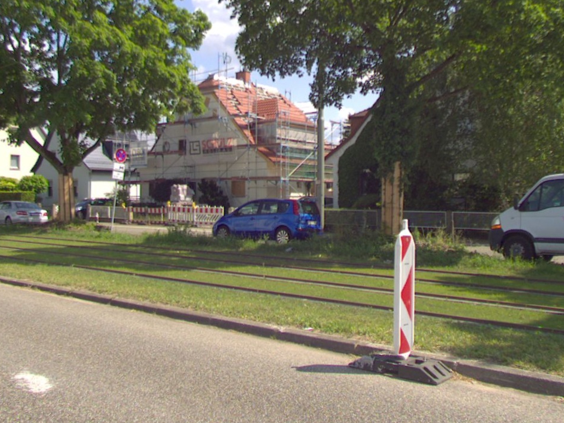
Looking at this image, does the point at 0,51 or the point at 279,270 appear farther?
the point at 0,51

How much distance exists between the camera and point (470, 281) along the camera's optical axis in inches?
446

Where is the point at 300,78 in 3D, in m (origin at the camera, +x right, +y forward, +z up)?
(0.59, 19.27, 4.21)

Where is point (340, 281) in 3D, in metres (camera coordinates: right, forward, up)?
(1.06, 11.18, -1.25)

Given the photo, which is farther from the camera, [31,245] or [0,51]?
[0,51]

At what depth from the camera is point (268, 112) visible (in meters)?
40.2

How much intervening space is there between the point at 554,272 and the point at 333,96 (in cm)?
880

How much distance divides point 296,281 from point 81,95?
16585 mm

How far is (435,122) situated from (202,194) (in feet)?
57.6

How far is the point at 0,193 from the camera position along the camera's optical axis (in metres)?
49.5

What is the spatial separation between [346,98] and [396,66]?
19.3ft

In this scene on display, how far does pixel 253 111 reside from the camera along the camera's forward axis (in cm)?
4150

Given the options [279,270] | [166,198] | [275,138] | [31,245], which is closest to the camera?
[279,270]

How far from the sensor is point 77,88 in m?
24.1

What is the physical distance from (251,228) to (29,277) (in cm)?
977

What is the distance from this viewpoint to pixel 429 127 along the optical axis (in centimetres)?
2319

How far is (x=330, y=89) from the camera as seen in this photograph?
63.0 feet

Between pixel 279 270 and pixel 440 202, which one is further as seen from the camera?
pixel 440 202

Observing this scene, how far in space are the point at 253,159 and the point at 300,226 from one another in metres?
19.6

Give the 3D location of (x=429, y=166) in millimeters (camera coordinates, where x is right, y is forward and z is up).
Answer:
(5765, 23623, 1726)

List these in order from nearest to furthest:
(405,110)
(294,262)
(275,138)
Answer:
1. (294,262)
2. (405,110)
3. (275,138)

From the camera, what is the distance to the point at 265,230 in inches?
759

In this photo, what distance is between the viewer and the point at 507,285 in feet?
35.5
